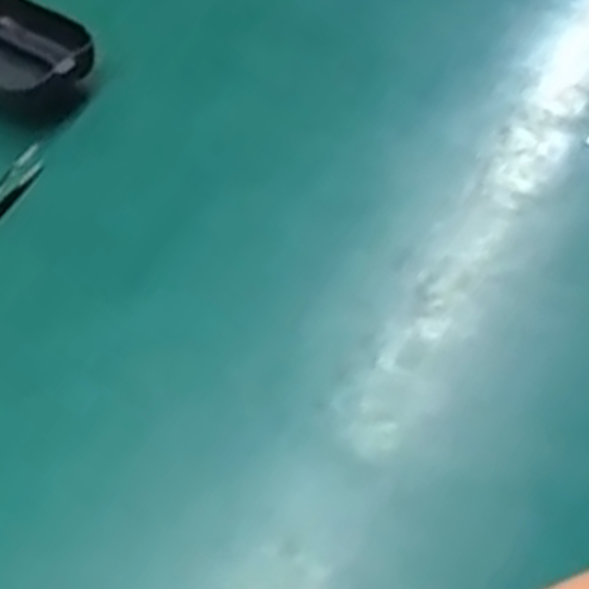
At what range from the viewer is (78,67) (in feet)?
1.68

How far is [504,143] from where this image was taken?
1.610 ft

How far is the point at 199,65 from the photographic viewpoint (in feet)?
1.72

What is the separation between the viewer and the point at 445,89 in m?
0.51

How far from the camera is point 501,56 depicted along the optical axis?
52.5 cm

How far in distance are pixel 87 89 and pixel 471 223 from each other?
0.588 ft

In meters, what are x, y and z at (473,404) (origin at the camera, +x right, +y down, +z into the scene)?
(0.060, 0.036, 0.414)

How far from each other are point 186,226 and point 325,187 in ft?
0.19

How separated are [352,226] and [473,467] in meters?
0.11

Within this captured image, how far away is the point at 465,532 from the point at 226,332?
0.356 feet

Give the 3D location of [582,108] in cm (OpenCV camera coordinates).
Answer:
(12.0, -7.8, 50.0)

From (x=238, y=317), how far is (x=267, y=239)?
1.55 inches

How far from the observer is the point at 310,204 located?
47.2 centimetres

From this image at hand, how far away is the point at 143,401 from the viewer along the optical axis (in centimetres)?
41.8

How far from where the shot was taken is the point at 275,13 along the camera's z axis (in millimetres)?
533

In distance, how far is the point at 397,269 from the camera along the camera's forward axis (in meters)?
0.46

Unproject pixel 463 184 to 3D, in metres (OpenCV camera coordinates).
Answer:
(0.068, -0.045, 0.483)

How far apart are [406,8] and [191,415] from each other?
0.23 m
